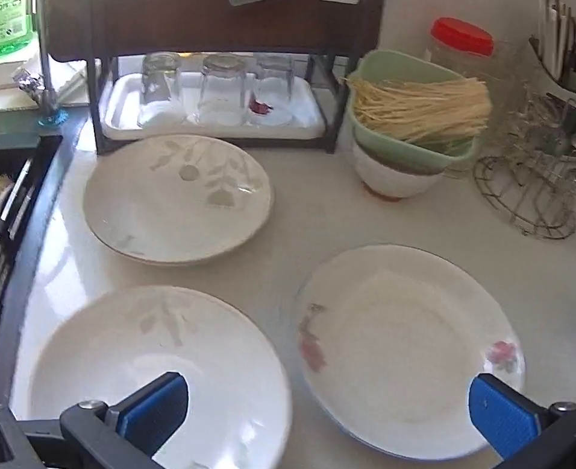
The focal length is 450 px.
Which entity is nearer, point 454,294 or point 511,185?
point 454,294

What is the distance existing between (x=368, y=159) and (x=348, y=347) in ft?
0.65

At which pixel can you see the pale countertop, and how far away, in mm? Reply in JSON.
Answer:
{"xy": [541, 256], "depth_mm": 496}

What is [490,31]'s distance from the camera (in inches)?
23.96

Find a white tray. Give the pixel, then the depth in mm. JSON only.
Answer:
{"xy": [210, 127], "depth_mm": 531}

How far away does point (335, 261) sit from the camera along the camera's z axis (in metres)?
0.39

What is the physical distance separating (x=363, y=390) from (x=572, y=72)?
589 millimetres

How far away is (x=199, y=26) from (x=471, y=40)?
35.3 centimetres

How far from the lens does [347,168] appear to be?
0.55 m

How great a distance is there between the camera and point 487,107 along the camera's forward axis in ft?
1.38

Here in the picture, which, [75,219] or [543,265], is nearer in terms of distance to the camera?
[75,219]

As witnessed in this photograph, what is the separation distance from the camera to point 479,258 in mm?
473

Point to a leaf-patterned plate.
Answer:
[160, 366]

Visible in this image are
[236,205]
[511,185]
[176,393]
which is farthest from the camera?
[511,185]

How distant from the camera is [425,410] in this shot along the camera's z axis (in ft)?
1.10

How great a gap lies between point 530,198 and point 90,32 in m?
0.59

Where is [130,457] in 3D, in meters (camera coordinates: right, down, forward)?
(-0.030, 0.040, 0.072)

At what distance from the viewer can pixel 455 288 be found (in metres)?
0.40

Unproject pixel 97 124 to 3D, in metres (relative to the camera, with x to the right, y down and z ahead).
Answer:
(-0.216, -0.126, 0.472)

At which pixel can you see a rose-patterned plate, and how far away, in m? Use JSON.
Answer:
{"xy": [409, 347], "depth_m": 0.375}

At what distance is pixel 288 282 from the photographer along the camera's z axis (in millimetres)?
413
